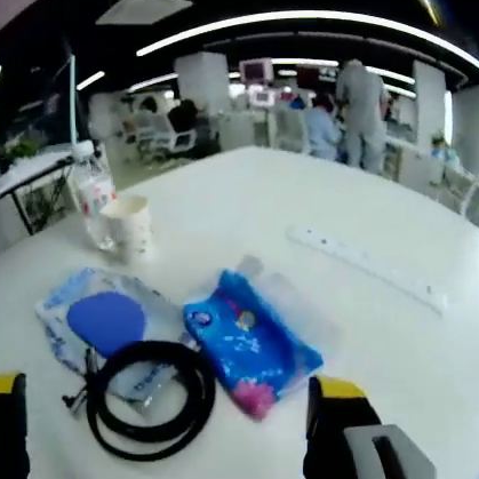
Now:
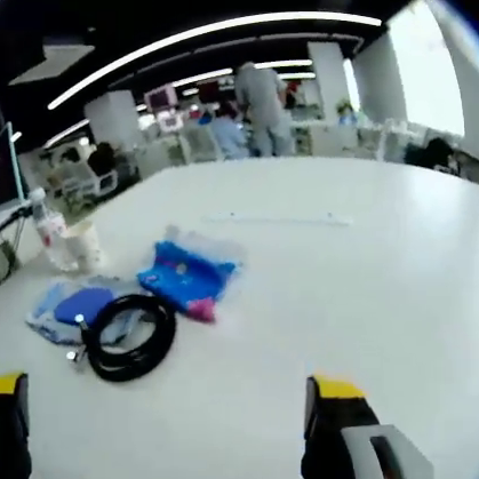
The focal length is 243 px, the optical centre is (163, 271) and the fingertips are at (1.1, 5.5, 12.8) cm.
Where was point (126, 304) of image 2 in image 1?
[153, 353]
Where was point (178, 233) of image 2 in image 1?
[259, 272]
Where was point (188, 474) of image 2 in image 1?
out of view
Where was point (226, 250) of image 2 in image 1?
[315, 325]
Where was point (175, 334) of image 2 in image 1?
[209, 419]
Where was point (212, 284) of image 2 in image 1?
[280, 364]
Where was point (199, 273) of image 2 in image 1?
[267, 339]
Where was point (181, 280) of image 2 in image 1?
[240, 338]
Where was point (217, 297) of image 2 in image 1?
[281, 394]
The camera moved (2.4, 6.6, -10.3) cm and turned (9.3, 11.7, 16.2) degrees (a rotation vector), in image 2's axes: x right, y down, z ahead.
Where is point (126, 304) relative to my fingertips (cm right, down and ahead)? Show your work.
In image 1: (153, 353)
Lens distortion: small
Without the rotation = (153, 353) rotated by (-9.3, -11.7, -16.2) degrees = (132, 409)
Disparity in y = 409 − 304 = 105 px
Pixels from centre = 409 − 271 = 138 px
Depth = (focal length × move down − pixels from centre × move ahead) ÷ disparity = (243 × 6.6 − 138 × (-10.3)) ÷ 105 = (1603.8 − (-1421.4)) ÷ 105 = 3025.2 ÷ 105 = 28.8 cm
Right of the camera = (x − centre x) × depth ÷ focal length = (126 − 163) × 28.8 ÷ 243 = -4.4 cm
Down from the camera = (y − centre y) × depth ÷ focal length = (304 − 271) × 28.8 ÷ 243 = 3.9 cm
Offset = (right, down, depth) − fingertips = (-4.4, 3.9, 28.8) − (1.1, 5.5, 12.8) = (-5.5, -1.6, 16.0) cm
If I closed now, would that point be between the fingertips? no
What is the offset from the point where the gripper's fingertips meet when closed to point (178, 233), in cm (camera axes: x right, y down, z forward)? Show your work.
In image 1: (259, 272)
Lens distortion: small
Without the rotation = (259, 272) rotated by (-9.3, -11.7, -16.2) degrees = (208, 291)
Disparity in y = 291 − 233 = 58 px
Pixels from centre = 291 − 271 = 20 px
Depth = (focal length × move down − pixels from centre × move ahead) ÷ disparity = (243 × 6.6 − 20 × (-10.3)) ÷ 58 = (1603.8 − (-206)) ÷ 58 = 1809.8 ÷ 58 = 31.2 cm
Right of the camera = (x − centre x) × depth ÷ focal length = (178 − 163) × 31.2 ÷ 243 = 1.9 cm
Down from the camera = (y − centre y) × depth ÷ focal length = (233 − 271) × 31.2 ÷ 243 = -4.9 cm
Offset = (right, down, depth) − fingertips = (1.9, -4.9, 31.2) − (1.1, 5.5, 12.8) = (0.8, -10.4, 18.4) cm
If I closed now, would that point be between the fingertips? no
